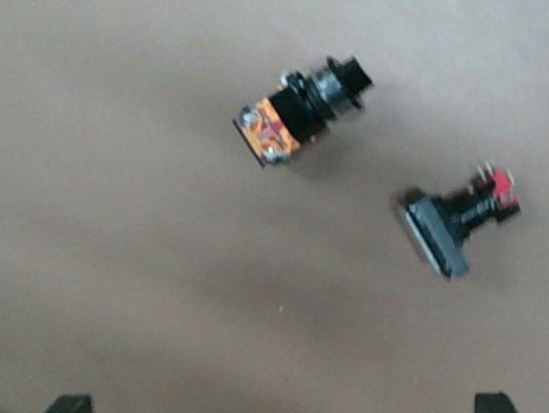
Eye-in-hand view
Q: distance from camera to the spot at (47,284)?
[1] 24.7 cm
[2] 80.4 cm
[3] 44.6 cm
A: 3
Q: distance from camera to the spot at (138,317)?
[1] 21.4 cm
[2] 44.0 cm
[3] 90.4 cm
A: 2
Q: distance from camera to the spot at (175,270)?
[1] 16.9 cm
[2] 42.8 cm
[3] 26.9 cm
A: 2
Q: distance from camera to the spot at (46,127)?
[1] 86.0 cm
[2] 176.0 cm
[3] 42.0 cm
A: 3
